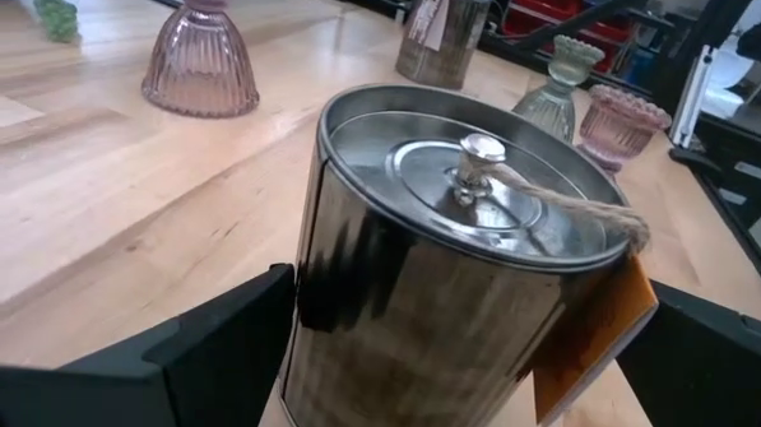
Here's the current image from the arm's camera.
If a vertical line through the gripper splits the frame and I delete the piece lacking the plant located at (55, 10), is it the left or right piece that gets deleted? Right
If a pan meant to centre the plant went the right way but far too far, which edge of the view would the plant drift toward, right or left? Right
